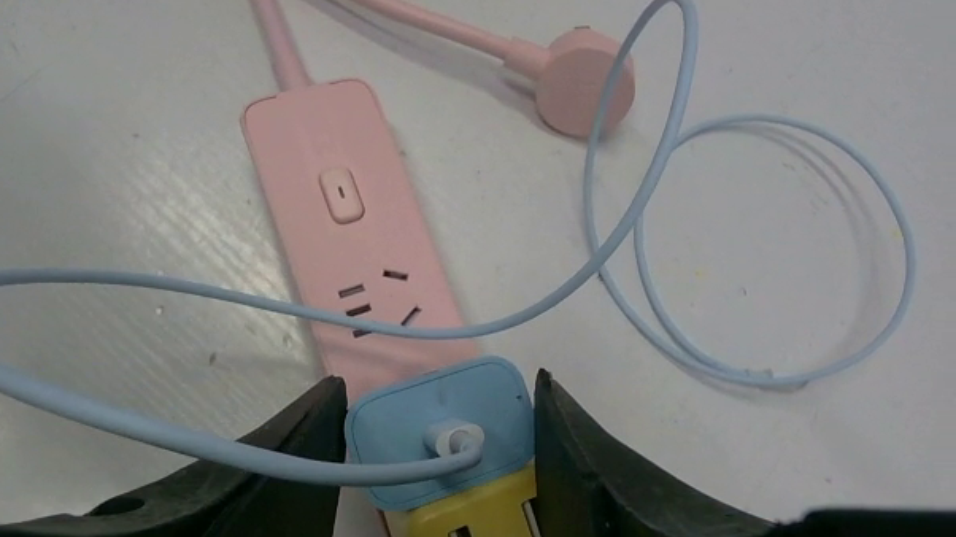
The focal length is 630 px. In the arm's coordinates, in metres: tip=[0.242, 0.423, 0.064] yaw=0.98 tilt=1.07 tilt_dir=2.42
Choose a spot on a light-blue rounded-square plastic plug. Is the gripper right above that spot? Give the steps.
Light-blue rounded-square plastic plug: pixel (432, 472)
Where the gripper would land: (438, 395)
Offset right in the picture ≈ -0.005 m
Offset up in the picture ≈ -0.017 m
Picture right, in the arm's axes = (cos(yaw), sin(yaw)) = (cos(0.98), sin(0.98)) = (0.557, 0.830)
Picture up, in the arm's axes = (-sin(yaw), cos(yaw)) = (-0.830, 0.557)
Move = offset right × picture right + offset up × picture up = -0.005 × (0.557, 0.830) + (-0.017) × (-0.830, 0.557) = (0.011, -0.014) m
New position = tip + move = (0.242, 0.423) + (0.011, -0.014) = (0.253, 0.409) m
Distance to move = √(0.011² + (-0.014)²) = 0.018 m
Lined up (within 0.02 m)? 0.018 < 0.02, so yes
